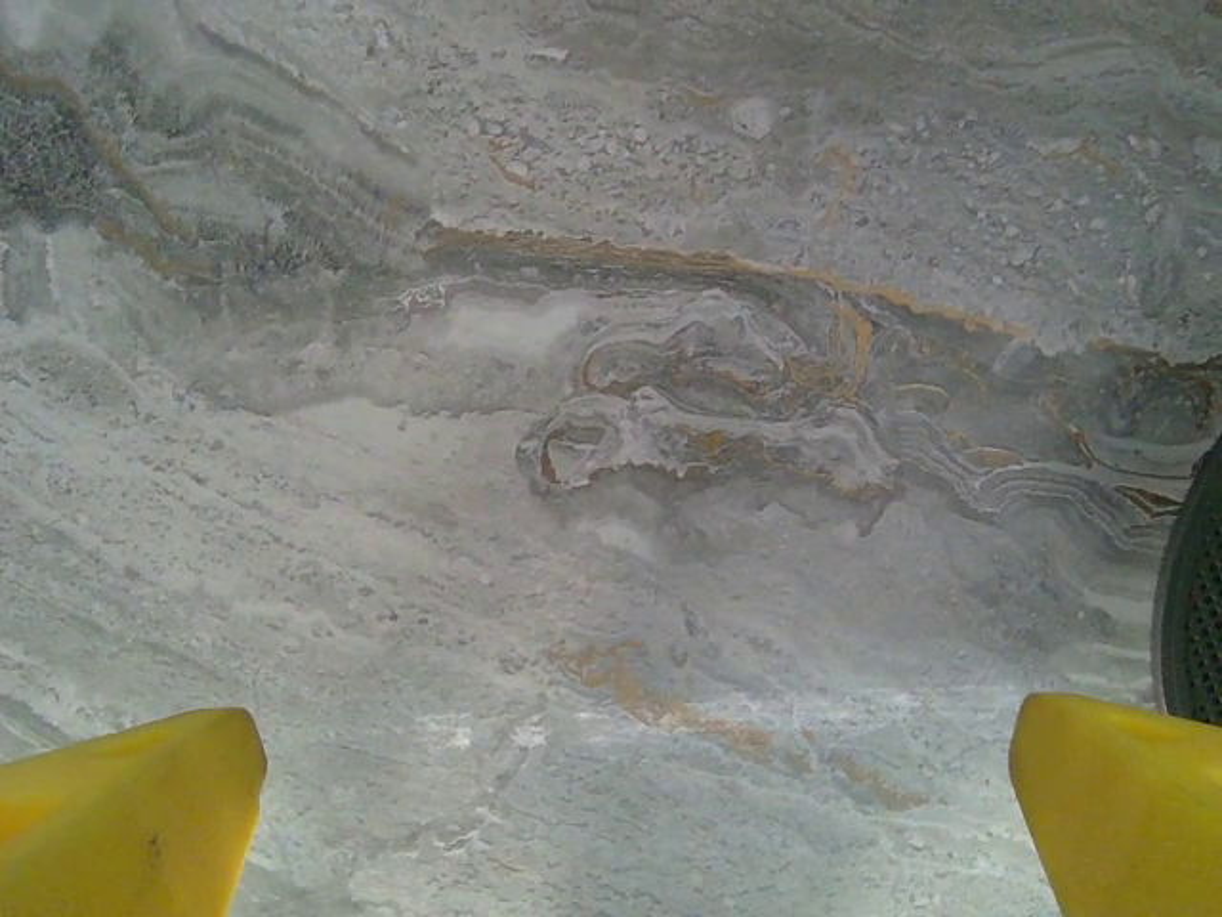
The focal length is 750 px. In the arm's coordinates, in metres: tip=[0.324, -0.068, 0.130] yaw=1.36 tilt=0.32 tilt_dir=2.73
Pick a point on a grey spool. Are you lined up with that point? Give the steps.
Grey spool: pixel (1186, 635)
Where the gripper would land: (602, 532)
Offset right in the picture ≈ 0.174 m
Offset up in the picture ≈ -0.034 m
Picture right, in the arm's axes = (cos(yaw), sin(yaw)) = (cos(1.36), sin(1.36)) = (0.209, 0.978)
Picture up, in the arm's axes = (-sin(yaw), cos(yaw)) = (-0.978, 0.209)
Move = offset right × picture right + offset up × picture up = 0.174 × (0.209, 0.978) + (-0.034) × (-0.978, 0.209) = (0.070, 0.163) m
New position = tip + move = (0.324, -0.068) + (0.070, 0.163) = (0.394, 0.095) m
Distance to move = √(0.070² + 0.163²) = 0.177 m
Lined up (within 0.02 m)? 0.177 ≥ 0.02, so no
